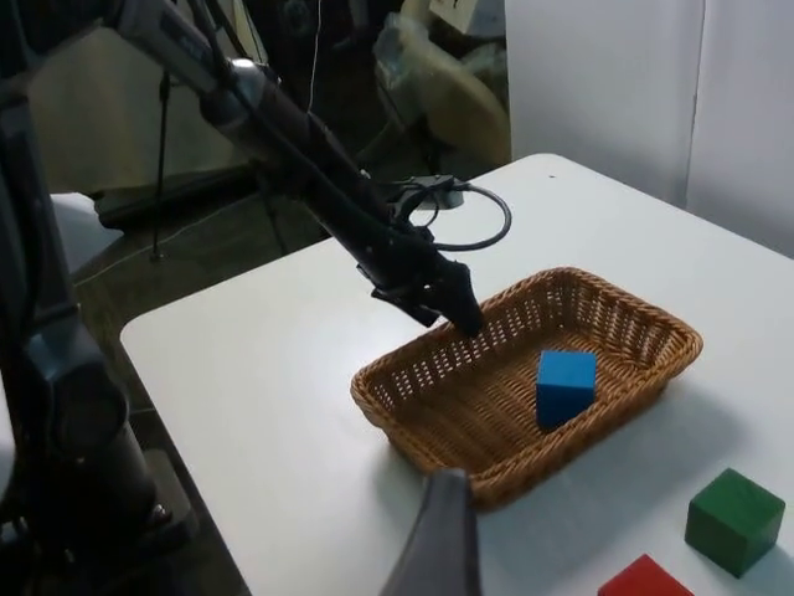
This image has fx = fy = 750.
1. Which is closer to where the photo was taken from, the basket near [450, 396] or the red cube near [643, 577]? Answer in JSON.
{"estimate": "red cube"}
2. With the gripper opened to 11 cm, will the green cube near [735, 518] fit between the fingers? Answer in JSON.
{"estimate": true}
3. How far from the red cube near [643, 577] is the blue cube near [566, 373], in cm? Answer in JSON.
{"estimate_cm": 20.6}
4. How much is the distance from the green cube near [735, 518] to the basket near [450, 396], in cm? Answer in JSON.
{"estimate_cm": 28.8}
